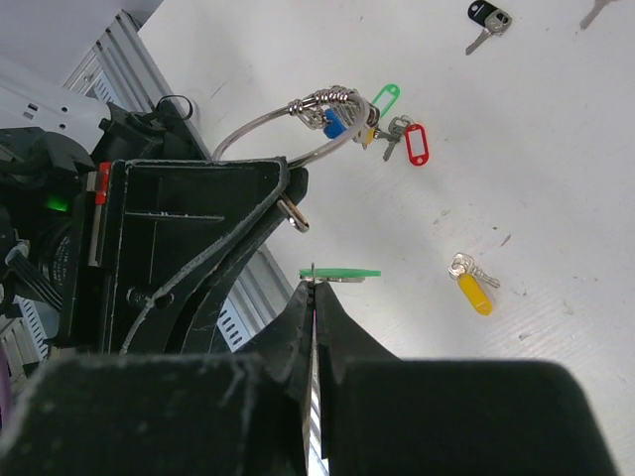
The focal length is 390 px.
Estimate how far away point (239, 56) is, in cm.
55.1
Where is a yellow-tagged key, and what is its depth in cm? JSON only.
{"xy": [468, 283], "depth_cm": 40.0}
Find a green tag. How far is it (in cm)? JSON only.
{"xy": [389, 94], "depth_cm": 45.6}
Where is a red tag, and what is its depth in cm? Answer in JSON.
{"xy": [415, 134], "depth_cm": 43.9}
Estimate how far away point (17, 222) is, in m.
0.242
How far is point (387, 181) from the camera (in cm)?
45.2
